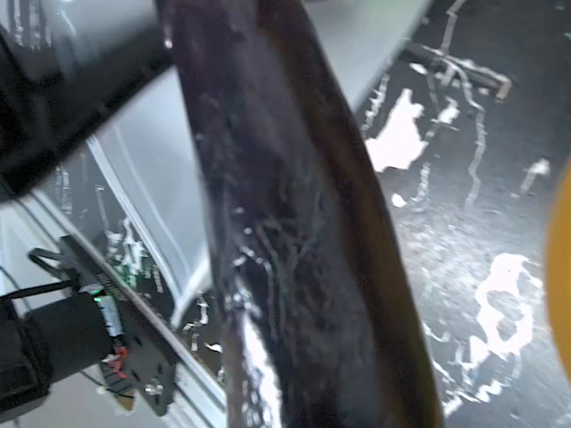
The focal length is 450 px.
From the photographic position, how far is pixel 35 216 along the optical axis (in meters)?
0.554

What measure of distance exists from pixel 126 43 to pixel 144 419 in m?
0.416

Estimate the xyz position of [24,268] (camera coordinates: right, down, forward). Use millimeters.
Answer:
(-319, 62, 622)

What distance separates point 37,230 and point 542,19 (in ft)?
1.837

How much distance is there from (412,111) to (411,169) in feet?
0.079

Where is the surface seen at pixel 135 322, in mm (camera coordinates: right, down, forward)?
(-126, 88, 416)

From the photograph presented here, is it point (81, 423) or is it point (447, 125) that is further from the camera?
point (81, 423)

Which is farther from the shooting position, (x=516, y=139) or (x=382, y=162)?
(x=382, y=162)

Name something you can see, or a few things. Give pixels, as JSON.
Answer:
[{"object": "long dark purple eggplant", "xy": [289, 178]}]

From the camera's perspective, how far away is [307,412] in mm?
67

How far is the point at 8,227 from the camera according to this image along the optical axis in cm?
63.0

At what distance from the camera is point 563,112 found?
0.144m

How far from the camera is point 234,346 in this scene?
0.238 feet

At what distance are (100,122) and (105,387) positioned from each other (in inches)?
16.79

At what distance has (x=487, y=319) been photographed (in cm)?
18.1

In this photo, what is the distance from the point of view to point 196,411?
38.4 cm

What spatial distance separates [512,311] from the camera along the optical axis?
17.2cm

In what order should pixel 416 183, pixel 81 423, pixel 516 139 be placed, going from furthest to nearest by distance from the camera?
pixel 81 423 > pixel 416 183 > pixel 516 139
